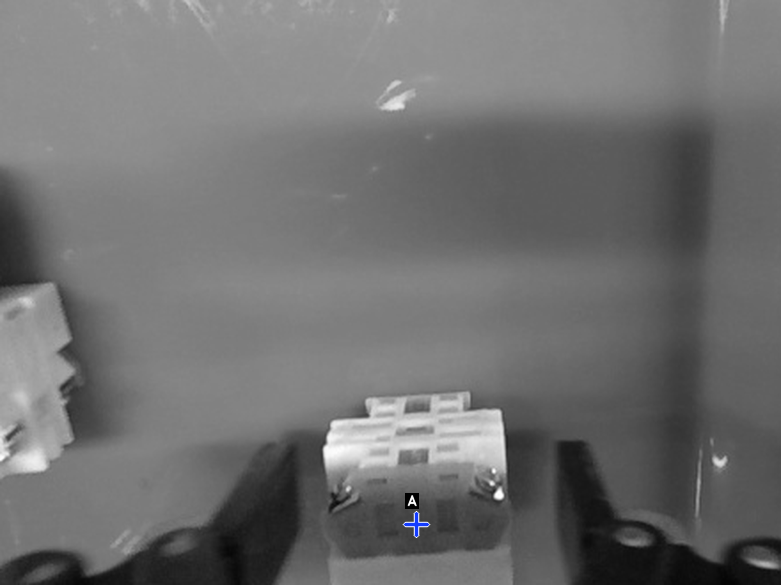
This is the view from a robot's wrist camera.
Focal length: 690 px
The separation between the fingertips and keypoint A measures 30 millimetres.
